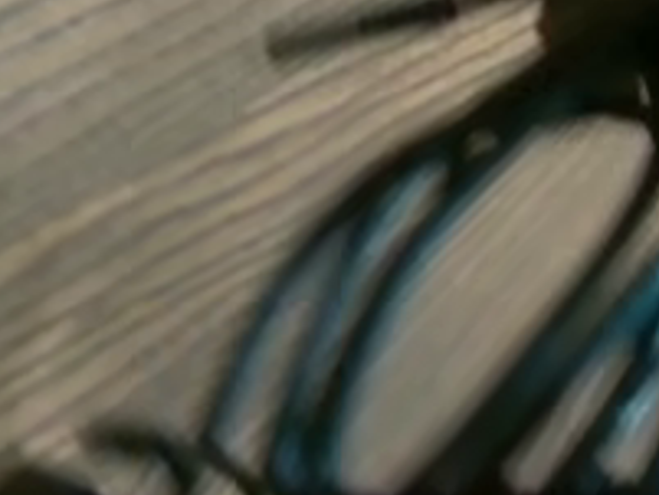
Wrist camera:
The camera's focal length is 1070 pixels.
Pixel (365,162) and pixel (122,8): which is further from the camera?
pixel (365,162)
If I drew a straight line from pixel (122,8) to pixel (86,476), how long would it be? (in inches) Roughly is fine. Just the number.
5
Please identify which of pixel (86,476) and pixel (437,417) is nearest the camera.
pixel (86,476)
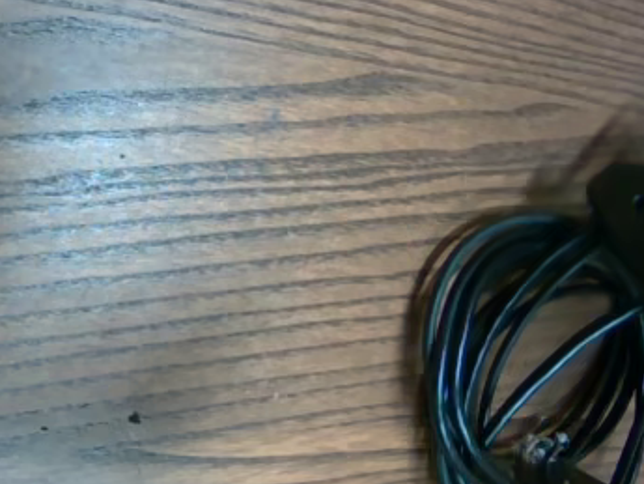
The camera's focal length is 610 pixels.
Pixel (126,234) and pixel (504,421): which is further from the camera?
pixel (504,421)
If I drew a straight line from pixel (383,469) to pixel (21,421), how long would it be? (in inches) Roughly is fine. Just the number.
5
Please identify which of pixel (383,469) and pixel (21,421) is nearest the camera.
pixel (21,421)
